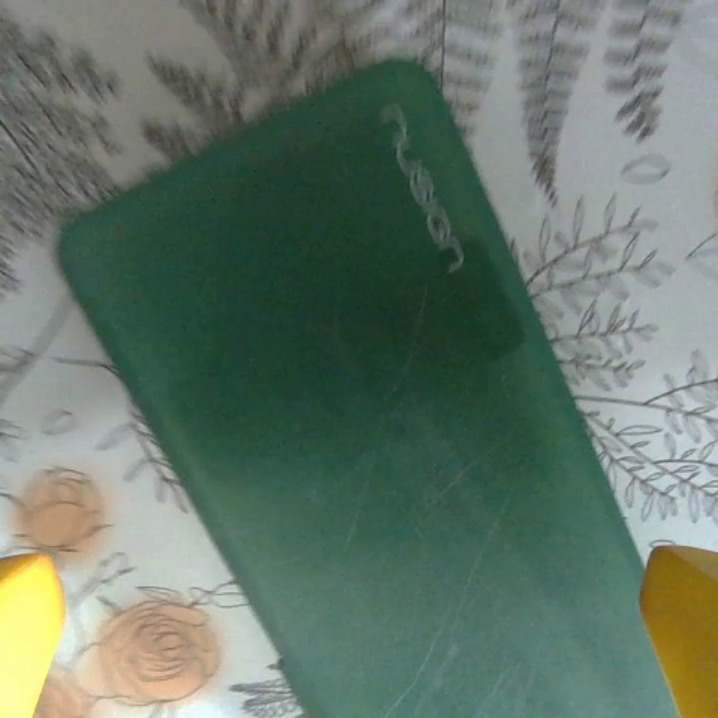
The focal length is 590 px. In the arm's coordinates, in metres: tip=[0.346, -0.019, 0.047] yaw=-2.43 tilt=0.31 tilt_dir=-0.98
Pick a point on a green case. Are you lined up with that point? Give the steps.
Green case: at (371, 450)
Going straight down, the gripper lands at: (344, 499)
Gap right in the picture ≈ 0.006 m
Gap up in the picture ≈ 0.012 m
Picture right, in the arm's axes = (cos(yaw), sin(yaw)) = (cos(-2.43), sin(-2.43)) = (-0.757, -0.653)
Picture up, in the arm's axes = (-sin(yaw), cos(yaw)) = (0.653, -0.757)
Move = gap right * picture right + gap up * picture up = 0.006 * (-0.757, -0.653) + 0.012 * (0.653, -0.757) = (0.003, -0.013) m
New position = tip + move = (0.346, -0.019) + (0.003, -0.013) = (0.349, -0.032) m
Distance to move = sqrt(0.003^2 + (-0.013)^2) = 0.013 m
Lined up (within 0.02 m)? 0.013 < 0.02, so yes
